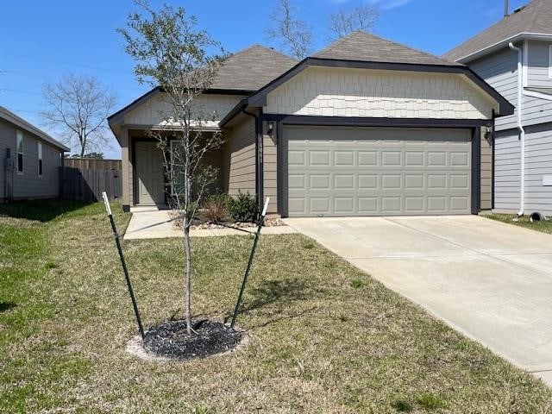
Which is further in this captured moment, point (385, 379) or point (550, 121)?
point (550, 121)

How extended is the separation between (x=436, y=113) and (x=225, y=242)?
22.1 feet

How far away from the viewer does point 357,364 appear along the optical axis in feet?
12.3

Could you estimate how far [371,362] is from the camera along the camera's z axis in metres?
3.77

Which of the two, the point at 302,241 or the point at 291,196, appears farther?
the point at 291,196

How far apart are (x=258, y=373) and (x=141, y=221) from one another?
889 cm

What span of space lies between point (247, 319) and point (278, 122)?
23.4 ft

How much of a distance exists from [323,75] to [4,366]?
9.50 meters

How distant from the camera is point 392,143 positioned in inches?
473

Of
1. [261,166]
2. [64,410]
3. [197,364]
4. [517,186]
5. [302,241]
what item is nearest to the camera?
[64,410]

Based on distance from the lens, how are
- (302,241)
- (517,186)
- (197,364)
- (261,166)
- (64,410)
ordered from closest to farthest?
(64,410), (197,364), (302,241), (261,166), (517,186)

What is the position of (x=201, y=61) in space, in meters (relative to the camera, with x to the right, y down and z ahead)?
(-0.66, -1.29, 4.36)

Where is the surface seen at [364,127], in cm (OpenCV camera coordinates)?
(213, -192, 1185)

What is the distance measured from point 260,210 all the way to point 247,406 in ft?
26.6

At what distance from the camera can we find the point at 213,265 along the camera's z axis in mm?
7051

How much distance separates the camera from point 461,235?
9445 millimetres

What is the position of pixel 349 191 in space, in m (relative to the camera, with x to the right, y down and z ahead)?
(1.78, -0.36, 11.83)

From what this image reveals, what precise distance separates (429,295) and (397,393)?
2586 mm

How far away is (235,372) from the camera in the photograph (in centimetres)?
362

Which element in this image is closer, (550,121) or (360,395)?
(360,395)

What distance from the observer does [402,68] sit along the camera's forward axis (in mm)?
11578

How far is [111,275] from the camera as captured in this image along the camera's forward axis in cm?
657

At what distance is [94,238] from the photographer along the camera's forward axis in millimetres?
9500
